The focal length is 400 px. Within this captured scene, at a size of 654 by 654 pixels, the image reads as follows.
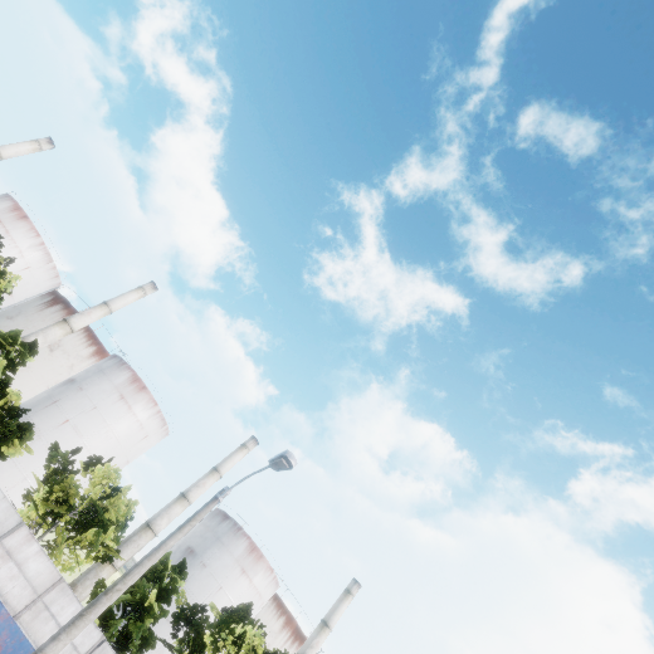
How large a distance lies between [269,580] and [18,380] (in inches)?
2306

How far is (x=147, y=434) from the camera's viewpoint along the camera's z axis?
48528 millimetres

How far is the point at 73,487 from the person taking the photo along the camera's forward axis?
1839 centimetres

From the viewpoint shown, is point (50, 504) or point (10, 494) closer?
point (50, 504)

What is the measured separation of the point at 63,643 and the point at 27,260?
167ft

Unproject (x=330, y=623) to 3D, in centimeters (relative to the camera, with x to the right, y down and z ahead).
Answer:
(15, 3767, 5172)

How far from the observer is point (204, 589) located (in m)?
45.2

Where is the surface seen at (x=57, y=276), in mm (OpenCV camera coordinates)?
(-35300, -6617, 50822)

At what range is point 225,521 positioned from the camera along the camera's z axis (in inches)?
2004

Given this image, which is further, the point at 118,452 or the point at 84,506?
the point at 118,452

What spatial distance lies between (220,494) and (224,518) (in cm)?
4519

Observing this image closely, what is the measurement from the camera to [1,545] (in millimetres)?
16063

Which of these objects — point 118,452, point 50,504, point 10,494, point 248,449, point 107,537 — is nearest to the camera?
point 50,504

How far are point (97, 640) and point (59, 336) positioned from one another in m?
37.3

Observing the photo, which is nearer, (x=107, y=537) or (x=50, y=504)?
(x=50, y=504)

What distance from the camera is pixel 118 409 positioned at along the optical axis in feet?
150

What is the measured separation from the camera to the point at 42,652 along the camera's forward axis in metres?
8.81

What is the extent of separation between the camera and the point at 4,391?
2153 cm

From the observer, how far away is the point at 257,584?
158 ft

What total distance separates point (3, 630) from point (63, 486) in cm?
581

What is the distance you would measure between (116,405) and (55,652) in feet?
135

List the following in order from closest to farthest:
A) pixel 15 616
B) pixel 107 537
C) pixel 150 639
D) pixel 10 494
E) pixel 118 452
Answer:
pixel 15 616 → pixel 107 537 → pixel 150 639 → pixel 10 494 → pixel 118 452

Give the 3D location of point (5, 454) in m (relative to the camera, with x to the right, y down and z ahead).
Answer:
(-16.61, 6.57, 20.10)
